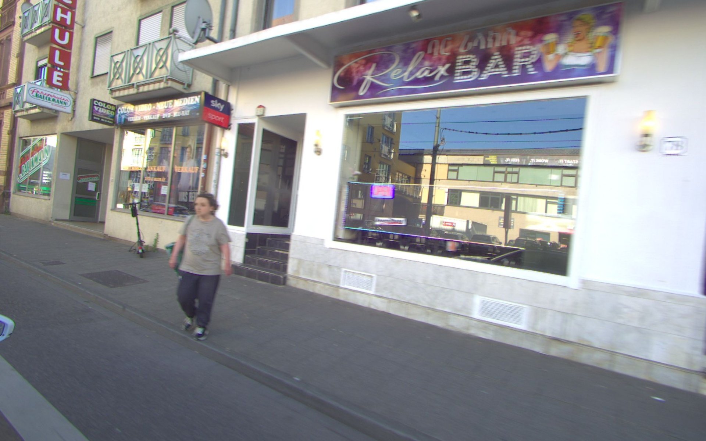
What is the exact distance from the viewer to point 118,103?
34.8 feet

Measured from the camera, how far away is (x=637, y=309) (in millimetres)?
3936

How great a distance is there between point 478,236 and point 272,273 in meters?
3.71

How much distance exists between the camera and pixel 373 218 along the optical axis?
595 centimetres

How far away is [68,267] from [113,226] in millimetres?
3626

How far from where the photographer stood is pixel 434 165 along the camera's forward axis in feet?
34.6

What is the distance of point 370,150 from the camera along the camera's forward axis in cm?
1119

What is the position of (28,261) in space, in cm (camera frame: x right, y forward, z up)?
(-652, 724, -59)

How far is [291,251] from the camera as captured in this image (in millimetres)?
6652

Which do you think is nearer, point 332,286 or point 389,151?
point 332,286

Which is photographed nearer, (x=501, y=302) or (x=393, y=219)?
(x=501, y=302)

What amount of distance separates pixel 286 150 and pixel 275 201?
1120 mm

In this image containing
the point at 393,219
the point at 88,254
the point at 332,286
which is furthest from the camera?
the point at 88,254

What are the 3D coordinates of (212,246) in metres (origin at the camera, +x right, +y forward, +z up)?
(-1.60, 4.10, -0.18)

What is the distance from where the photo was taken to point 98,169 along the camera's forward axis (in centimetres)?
1408

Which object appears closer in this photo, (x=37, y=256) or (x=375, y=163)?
(x=37, y=256)

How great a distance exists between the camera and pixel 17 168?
50.7 feet

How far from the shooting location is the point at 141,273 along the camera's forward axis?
23.0ft

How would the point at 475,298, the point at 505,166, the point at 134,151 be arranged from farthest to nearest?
1. the point at 134,151
2. the point at 505,166
3. the point at 475,298

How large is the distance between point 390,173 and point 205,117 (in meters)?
7.88

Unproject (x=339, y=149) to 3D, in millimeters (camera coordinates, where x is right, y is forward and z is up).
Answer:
(-251, 6175, 1325)

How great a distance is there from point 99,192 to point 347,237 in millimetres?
12679

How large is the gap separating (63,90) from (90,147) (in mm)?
2371
